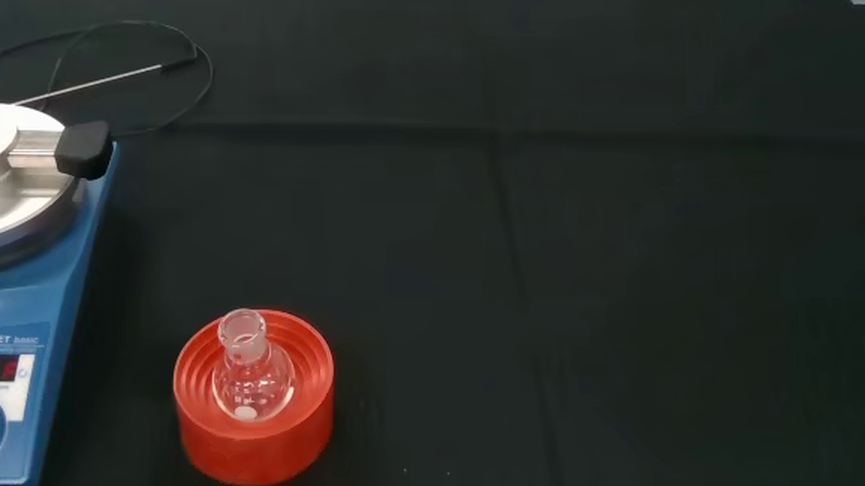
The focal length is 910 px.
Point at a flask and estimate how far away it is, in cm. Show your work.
Position in the image: (252, 370)
Endpoints: (216, 365), (292, 365)
Apparent span = 292 − 216 = 76 px
Actual span ≈ 4.5 cm
Depth = focal length × actual span / apparent span = 910 × 4.5 / 76 = 53.9 cm
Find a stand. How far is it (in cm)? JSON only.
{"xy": [255, 456], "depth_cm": 52.2}
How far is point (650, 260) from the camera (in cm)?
69.8
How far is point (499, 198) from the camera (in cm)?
74.1
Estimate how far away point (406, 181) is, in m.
0.750
